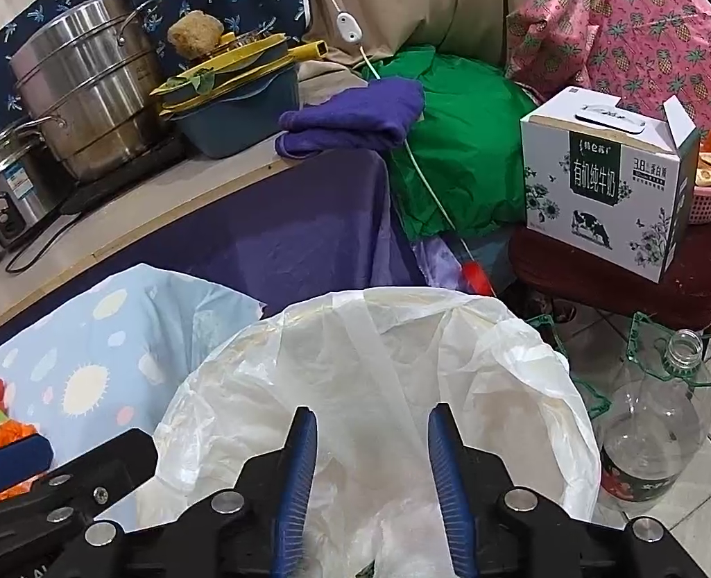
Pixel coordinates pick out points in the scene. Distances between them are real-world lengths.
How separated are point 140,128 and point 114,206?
0.153 metres

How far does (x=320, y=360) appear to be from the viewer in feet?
1.019

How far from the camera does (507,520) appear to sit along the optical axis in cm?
6.8

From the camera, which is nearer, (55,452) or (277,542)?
(277,542)

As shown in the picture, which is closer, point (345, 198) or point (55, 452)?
point (55, 452)

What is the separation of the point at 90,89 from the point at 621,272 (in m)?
0.942

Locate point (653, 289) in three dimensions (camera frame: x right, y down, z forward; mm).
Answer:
(470, -7, 562)

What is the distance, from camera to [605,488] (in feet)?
2.259

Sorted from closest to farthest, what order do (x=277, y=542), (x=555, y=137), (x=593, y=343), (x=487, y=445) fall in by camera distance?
(x=277, y=542), (x=487, y=445), (x=555, y=137), (x=593, y=343)

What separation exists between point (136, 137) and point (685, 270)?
978 mm

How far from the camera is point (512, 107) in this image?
2.356ft

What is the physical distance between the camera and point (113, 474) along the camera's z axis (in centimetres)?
10.6

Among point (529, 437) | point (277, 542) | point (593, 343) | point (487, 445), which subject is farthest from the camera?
point (593, 343)

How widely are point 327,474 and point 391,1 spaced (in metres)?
0.884

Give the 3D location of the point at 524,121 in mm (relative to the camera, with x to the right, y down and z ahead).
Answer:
(265, -270, 612)

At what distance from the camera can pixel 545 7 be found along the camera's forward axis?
641mm

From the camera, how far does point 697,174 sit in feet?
1.858

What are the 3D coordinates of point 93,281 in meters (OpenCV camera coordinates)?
(-0.376, -0.016, 0.538)

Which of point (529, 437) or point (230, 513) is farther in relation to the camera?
point (529, 437)

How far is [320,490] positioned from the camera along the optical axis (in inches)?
13.97

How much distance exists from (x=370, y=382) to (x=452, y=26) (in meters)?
0.919

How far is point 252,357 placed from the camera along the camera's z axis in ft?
0.950

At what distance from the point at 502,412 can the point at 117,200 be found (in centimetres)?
71.5
